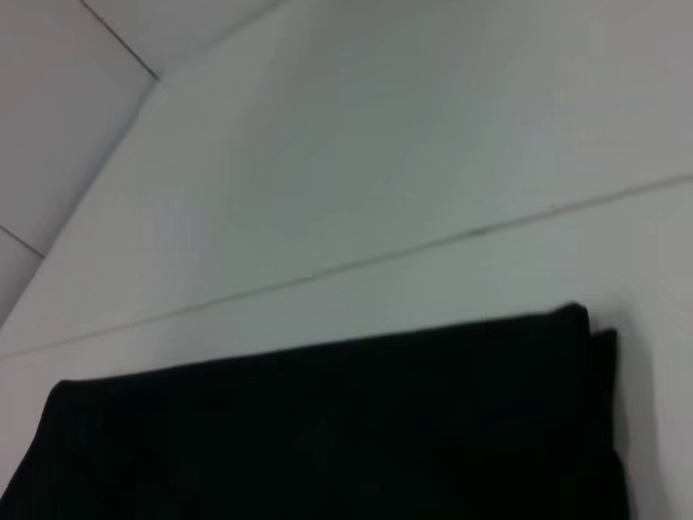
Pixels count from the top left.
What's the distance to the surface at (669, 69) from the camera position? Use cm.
The depth is 42.1 cm.

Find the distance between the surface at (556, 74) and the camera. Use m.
Around 0.491 m.

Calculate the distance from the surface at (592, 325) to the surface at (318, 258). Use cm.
They're about 24.3 cm apart.

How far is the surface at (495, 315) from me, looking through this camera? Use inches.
Around 14.8 in.

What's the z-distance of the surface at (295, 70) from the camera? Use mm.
The camera is 818 mm from the surface at (295, 70).

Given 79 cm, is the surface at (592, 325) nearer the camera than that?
yes

